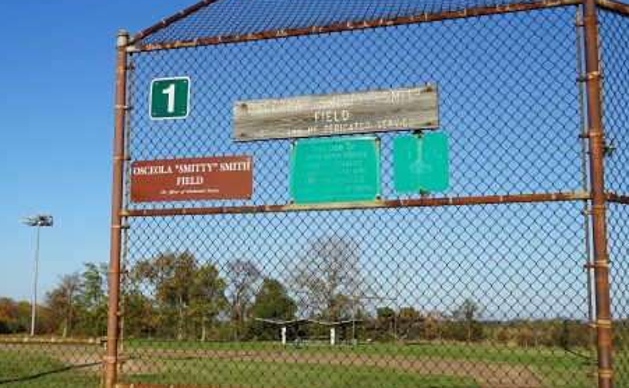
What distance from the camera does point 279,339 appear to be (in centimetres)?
682

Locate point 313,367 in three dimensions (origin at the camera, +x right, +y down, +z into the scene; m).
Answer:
(-0.09, 6.77, 29.65)

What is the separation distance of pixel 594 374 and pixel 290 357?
29.0 m

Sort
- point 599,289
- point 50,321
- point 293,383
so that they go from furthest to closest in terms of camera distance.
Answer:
point 50,321 > point 293,383 > point 599,289

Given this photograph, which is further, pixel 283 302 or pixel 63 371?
pixel 63 371

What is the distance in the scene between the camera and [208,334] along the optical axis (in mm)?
7897

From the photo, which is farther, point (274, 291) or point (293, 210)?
point (274, 291)

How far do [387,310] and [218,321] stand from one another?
2.09m

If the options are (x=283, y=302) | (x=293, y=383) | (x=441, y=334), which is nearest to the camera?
(x=441, y=334)

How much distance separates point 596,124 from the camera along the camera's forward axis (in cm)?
515

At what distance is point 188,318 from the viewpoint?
750 centimetres

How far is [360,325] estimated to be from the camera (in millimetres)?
6932

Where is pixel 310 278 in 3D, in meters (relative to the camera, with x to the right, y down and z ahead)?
(-0.04, 0.70, 6.30)

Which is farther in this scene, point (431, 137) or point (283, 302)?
point (283, 302)

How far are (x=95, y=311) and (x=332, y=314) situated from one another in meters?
18.5

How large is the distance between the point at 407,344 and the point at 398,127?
162 cm

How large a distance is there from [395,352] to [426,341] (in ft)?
6.73

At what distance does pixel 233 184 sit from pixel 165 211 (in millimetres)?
560

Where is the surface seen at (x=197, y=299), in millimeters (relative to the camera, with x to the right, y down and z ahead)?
(-1160, 1044, 7424)

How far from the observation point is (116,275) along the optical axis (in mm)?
5545

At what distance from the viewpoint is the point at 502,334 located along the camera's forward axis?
5646mm

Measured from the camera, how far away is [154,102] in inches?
231

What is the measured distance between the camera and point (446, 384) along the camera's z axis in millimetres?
23931
